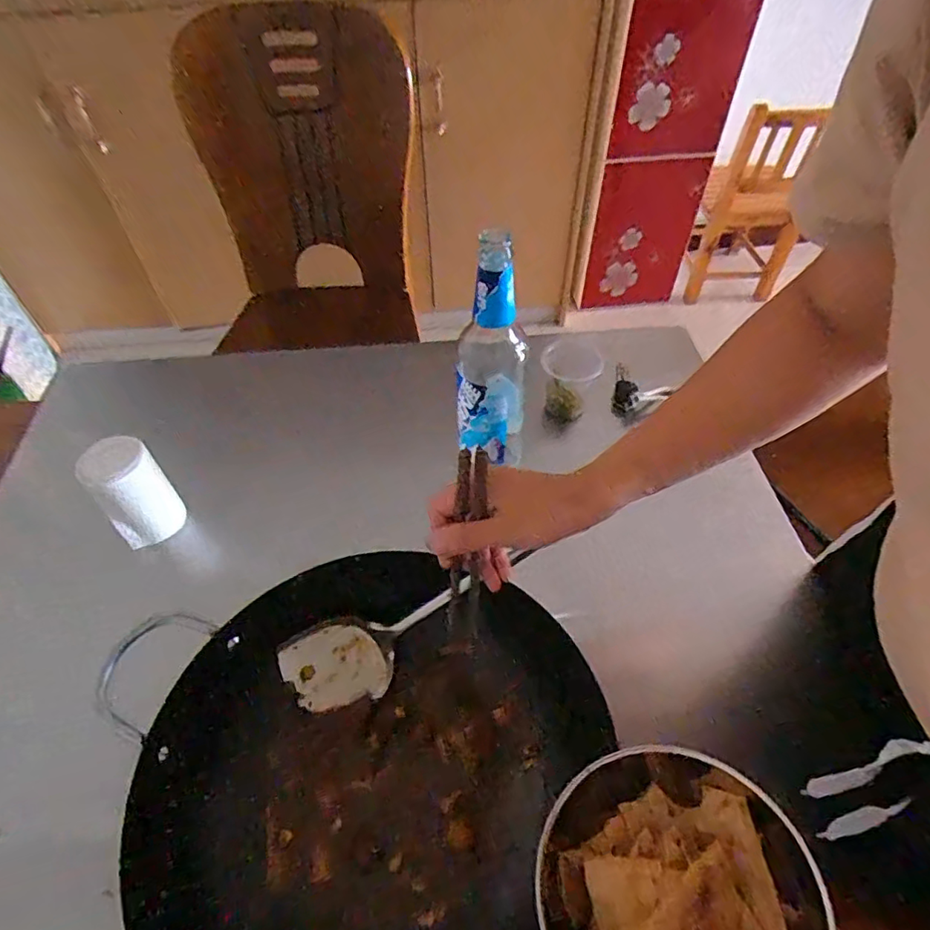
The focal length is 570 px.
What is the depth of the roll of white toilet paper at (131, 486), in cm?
55.2
